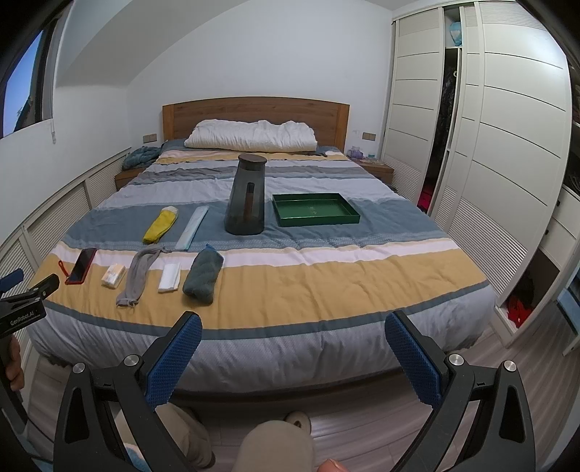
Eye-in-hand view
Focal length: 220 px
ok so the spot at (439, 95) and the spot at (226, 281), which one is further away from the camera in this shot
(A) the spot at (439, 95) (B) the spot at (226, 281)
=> A
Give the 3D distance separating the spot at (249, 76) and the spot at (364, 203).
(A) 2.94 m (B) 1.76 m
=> B
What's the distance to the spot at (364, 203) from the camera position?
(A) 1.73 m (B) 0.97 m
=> B
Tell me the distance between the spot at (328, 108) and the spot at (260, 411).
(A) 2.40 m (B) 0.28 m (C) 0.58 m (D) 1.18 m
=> A
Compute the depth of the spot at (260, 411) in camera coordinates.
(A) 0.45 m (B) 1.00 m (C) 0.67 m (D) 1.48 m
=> C
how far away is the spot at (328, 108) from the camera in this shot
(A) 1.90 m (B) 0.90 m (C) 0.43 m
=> A
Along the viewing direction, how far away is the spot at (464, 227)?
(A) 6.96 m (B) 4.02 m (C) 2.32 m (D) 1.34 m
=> D
